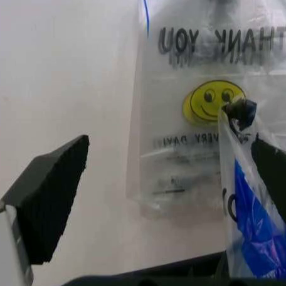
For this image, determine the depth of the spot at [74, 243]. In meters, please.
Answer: about 0.460 m
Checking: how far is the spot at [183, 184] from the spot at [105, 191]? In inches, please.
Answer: about 6.6 in
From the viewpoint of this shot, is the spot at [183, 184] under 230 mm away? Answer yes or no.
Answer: no
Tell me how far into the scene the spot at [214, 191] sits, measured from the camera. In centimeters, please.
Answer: about 42.1 cm
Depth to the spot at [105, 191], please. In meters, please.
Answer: about 0.444 m
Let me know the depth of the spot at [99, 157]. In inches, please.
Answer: about 16.7 in
